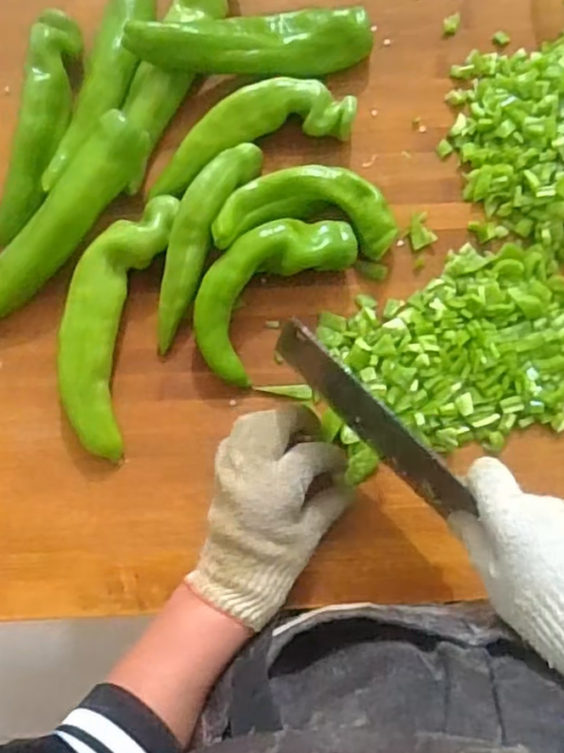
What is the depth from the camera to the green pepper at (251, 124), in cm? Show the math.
Edges: (156, 178), (356, 110)
Real size parallel to the image plane ≈ 16.6 cm
Size in the image = √((356 - 156)² + (178 - 110)²) = 211 px
Focal length ≈ 650 px
Depth = focal length · real size / size in the image = 650 · 16.6 / 211 = 51.1 cm
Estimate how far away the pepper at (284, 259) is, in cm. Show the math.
Edges: (345, 221), (215, 374)
Real size parallel to the image plane ≈ 15.1 cm
Size in the image = √((345 - 215)² + (374 - 221)²) = 201 px
Depth = focal length · real size / size in the image = 650 · 15.1 / 201 = 48.8 cm
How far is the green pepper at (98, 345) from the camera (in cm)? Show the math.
Edges: (154, 198), (96, 457)
Real size parallel to the image plane ≈ 20.0 cm
Size in the image = √((154 - 96)² + (457 - 198)²) = 265 px
Depth = focal length · real size / size in the image = 650 · 20.0 / 265 = 49.1 cm
